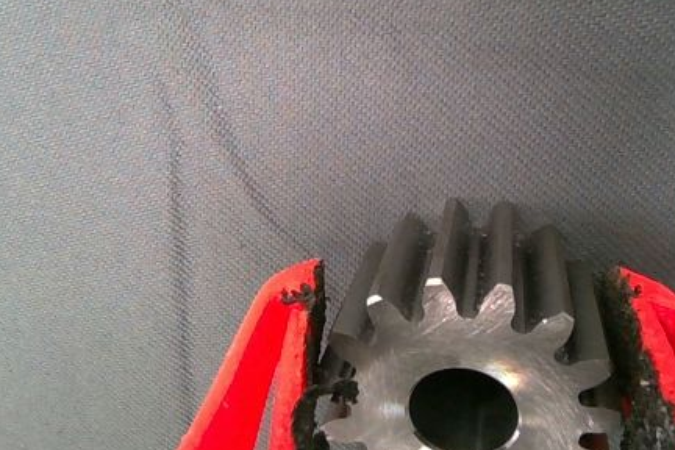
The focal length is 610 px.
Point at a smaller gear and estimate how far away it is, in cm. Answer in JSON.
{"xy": [471, 386], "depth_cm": 8.5}
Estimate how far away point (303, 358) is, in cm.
7.5
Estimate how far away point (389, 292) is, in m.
0.080
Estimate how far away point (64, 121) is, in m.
0.109
